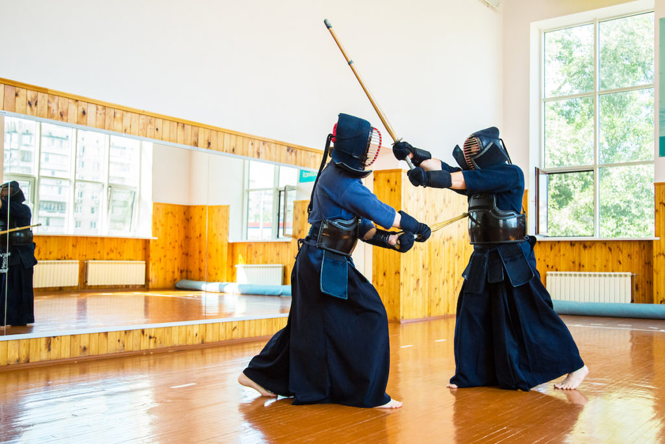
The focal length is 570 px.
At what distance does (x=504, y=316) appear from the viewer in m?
3.20

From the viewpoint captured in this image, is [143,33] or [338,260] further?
[143,33]

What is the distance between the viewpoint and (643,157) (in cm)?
873

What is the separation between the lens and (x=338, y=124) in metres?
2.75

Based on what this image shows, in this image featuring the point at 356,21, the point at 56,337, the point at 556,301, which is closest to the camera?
the point at 56,337

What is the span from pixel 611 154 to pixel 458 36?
3.15 m

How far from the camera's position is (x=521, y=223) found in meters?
3.30

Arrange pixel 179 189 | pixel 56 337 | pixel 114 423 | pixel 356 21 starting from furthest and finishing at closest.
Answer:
1. pixel 356 21
2. pixel 179 189
3. pixel 56 337
4. pixel 114 423

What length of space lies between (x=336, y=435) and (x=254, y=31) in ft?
12.8

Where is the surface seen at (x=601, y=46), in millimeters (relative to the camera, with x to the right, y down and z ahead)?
(4378, -2859, 9242)

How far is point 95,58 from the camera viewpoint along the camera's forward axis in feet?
13.3

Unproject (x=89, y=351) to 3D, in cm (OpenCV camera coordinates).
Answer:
(-174, 92, 405)

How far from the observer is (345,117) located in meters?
2.75

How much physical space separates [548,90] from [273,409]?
8.57m

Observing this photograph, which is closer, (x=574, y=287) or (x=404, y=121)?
(x=404, y=121)

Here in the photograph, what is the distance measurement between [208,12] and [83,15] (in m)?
1.10

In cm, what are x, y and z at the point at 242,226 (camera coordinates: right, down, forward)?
(-86, 4, 540)

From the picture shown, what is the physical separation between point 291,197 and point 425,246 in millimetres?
2371

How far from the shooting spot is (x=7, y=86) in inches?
144

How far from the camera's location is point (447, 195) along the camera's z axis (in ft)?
25.6

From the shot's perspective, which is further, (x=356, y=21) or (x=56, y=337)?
(x=356, y=21)

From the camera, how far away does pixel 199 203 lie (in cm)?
507

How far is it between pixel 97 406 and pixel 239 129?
2.87 meters
